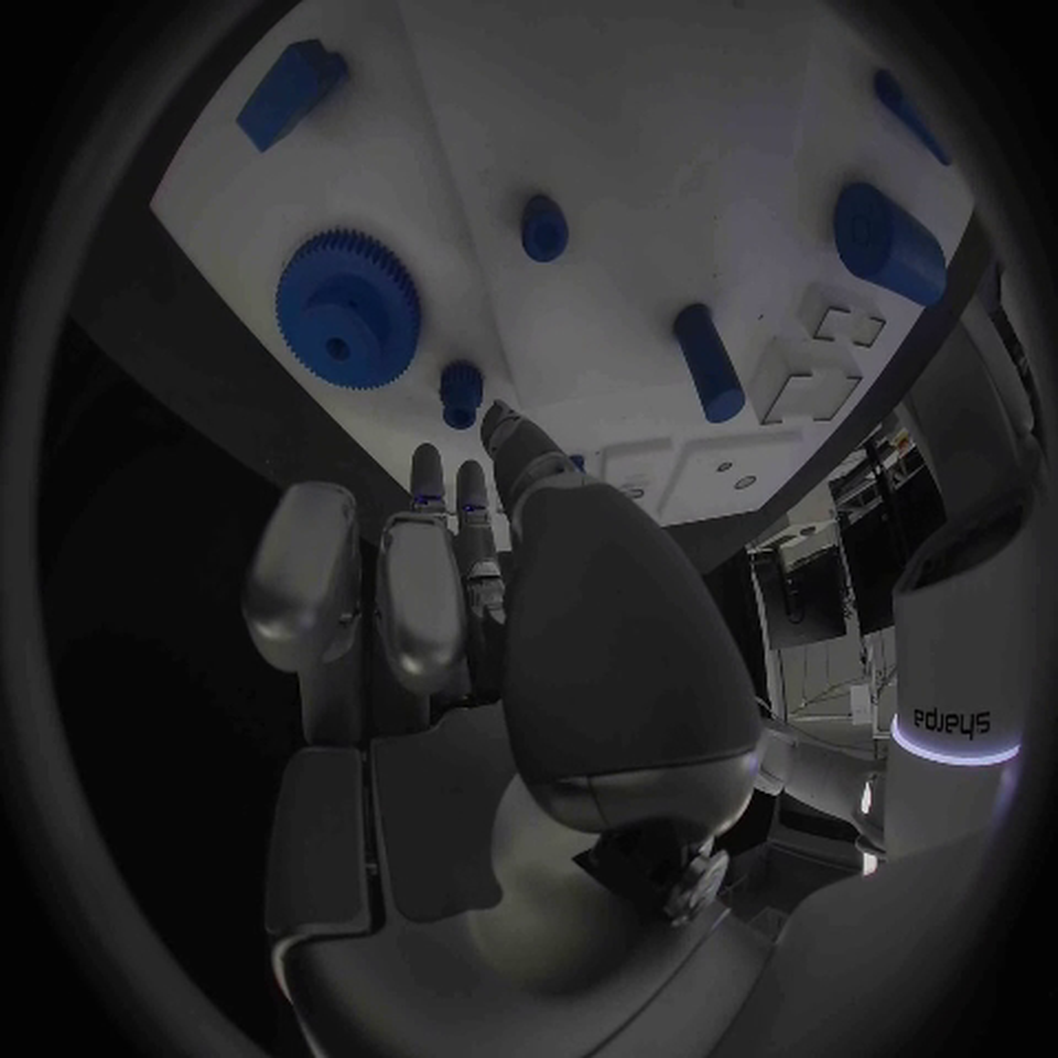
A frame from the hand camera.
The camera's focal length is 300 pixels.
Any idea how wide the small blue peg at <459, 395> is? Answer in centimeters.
approximately 2.0 cm
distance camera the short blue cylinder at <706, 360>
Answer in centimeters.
approximately 9.0 cm
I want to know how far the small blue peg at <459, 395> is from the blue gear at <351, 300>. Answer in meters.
approximately 0.058 m
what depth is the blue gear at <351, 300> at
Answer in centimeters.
approximately 8.4 cm
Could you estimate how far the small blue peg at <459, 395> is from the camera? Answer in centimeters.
approximately 12.8 cm
